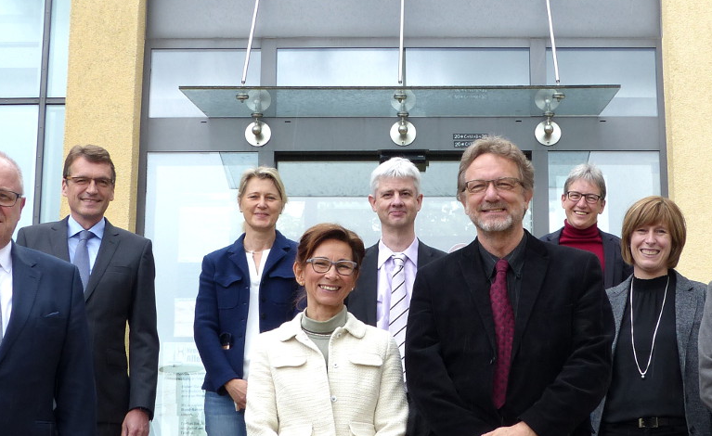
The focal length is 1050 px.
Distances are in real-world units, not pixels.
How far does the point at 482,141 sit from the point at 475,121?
3616 mm

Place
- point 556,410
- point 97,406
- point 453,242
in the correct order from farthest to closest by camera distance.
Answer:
point 453,242, point 97,406, point 556,410

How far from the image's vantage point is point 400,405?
355cm

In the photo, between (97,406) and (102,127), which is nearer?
(97,406)

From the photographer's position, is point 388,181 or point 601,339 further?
point 388,181

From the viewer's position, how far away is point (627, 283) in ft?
14.3

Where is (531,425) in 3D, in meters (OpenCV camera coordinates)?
(0.52, 0.62, 3.10)

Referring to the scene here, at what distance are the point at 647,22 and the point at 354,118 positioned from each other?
214 cm

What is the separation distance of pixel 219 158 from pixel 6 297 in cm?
384

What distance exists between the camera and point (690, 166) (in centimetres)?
686

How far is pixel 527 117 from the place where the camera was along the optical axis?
710 centimetres

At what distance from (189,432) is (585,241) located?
3150mm

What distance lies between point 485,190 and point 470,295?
0.35m

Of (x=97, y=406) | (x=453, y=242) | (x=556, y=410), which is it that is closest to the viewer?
(x=556, y=410)

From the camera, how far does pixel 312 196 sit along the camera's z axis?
23.4 ft

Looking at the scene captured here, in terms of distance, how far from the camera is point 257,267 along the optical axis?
4.70 metres

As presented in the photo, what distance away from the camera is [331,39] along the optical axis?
7329mm

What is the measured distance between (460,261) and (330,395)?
618 mm

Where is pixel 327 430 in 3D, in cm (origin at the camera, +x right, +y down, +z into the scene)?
(-9, 69, 341)

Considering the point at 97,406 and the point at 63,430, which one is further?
the point at 97,406

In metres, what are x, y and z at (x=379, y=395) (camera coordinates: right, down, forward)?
(0.08, 0.60, 3.53)

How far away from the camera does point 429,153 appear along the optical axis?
23.5ft

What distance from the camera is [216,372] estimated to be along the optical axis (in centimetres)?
443
